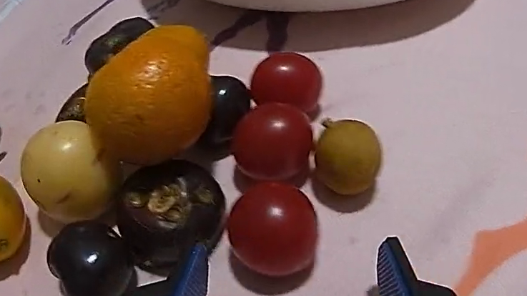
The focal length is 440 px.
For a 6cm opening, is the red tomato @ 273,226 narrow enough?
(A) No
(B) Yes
(B) Yes
